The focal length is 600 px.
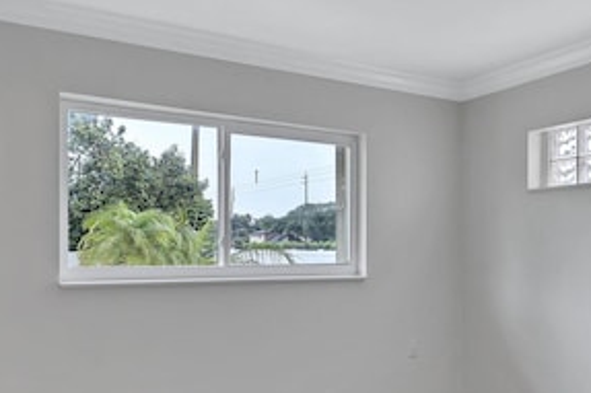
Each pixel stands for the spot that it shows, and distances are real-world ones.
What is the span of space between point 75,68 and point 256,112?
0.96m

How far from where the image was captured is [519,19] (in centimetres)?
309

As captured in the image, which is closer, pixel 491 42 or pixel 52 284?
pixel 52 284

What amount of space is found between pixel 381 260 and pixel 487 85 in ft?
4.43

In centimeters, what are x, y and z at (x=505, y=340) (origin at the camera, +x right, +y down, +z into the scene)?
(137, 94, 374)

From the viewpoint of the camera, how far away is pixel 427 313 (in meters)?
3.98

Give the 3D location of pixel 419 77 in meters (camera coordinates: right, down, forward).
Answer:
(0.82, -0.76, 4.02)

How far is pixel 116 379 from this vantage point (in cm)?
299

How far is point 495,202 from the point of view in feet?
12.8

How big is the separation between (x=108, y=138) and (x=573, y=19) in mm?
2431

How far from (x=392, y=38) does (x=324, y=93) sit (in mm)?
572

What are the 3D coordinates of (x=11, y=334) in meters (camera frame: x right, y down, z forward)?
(-1.31, 0.65, 2.79)

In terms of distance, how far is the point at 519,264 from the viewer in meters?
3.69

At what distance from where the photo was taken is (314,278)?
358 centimetres

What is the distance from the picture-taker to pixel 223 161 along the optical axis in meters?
3.45

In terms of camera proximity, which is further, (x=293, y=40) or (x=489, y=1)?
(x=293, y=40)

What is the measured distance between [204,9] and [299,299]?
1.65m

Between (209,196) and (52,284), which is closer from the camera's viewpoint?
(52,284)

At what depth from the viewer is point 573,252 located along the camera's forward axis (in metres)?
3.36

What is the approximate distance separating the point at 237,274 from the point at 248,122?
2.87 feet

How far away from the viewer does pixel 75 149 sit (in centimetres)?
311
